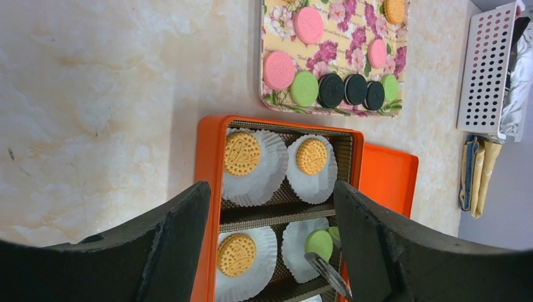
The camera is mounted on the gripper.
1. After the wrist spins the camera half a turn around its viewing axis, where would the paper cup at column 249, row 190 be relative to the black cookie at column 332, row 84: right or left?
right
2. Would packing the black cookie away shrink the tally of items left of the gripper in the camera's view?
no
3. Treated as a south-up map, would the paper cup lie to the north of the black cookie?
yes
